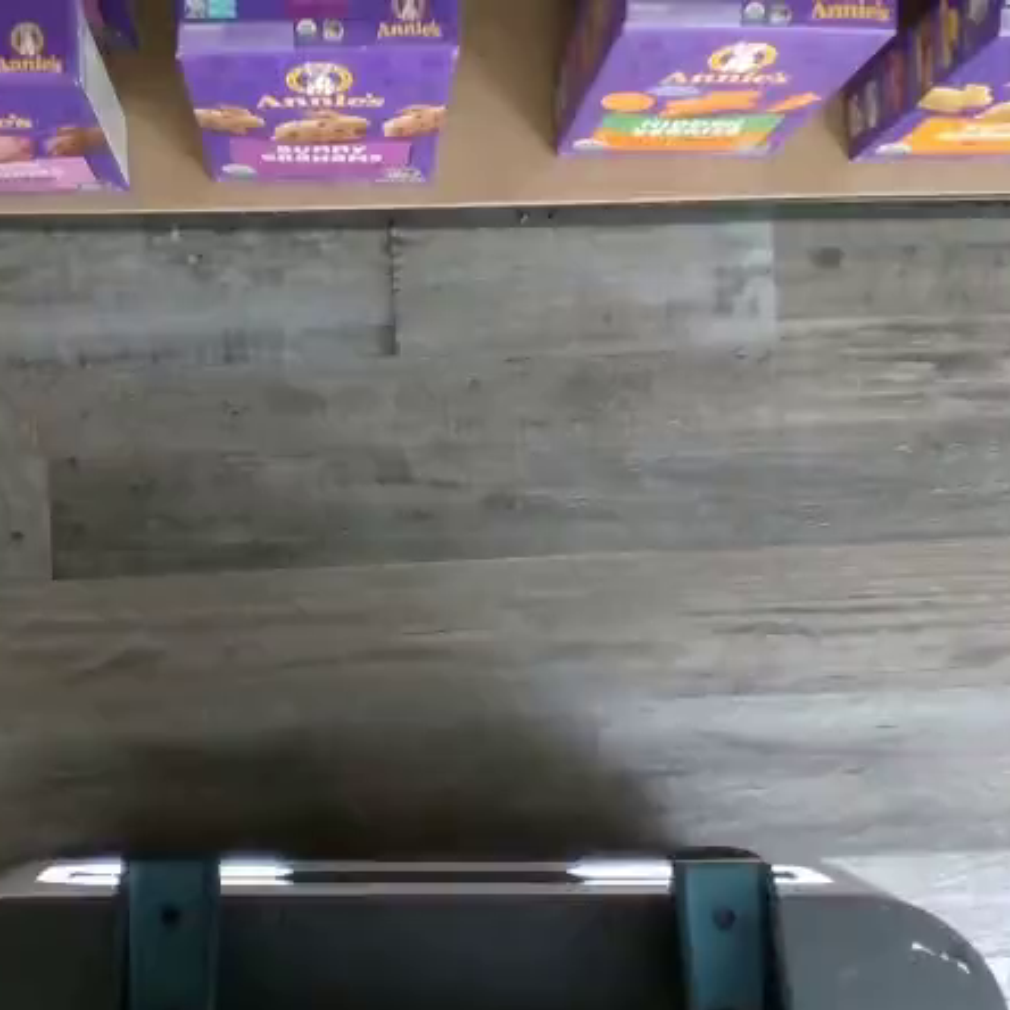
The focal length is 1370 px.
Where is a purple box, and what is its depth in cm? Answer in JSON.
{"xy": [310, 89], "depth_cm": 72.6}
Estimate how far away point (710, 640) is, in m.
0.941
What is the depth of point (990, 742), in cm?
94.1
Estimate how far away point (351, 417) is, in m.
0.942
